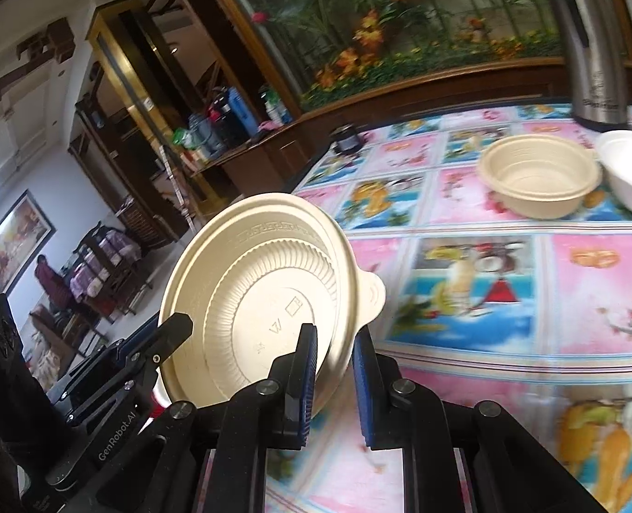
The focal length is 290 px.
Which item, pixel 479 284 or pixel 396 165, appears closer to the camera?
pixel 479 284

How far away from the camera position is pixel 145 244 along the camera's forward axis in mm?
3786

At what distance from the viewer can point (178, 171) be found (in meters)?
2.104

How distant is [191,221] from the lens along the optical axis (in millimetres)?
2102

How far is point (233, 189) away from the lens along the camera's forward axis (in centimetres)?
221.8

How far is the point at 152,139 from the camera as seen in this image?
6.541ft

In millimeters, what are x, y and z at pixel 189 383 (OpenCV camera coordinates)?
(-85, 84, 162)

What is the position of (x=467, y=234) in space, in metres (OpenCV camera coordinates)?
(0.159, -0.024, 0.270)

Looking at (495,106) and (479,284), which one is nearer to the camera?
(479,284)

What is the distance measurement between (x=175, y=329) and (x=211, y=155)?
1917 mm

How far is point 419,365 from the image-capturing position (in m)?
0.201

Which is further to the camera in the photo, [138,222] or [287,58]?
[138,222]

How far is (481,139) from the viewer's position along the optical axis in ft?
1.293

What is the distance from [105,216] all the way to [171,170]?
9.882 ft

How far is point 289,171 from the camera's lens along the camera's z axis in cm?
160.8

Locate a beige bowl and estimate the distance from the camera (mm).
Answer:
(539, 181), 262 mm

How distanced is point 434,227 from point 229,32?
1766 millimetres

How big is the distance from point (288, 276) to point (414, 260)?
0.494ft
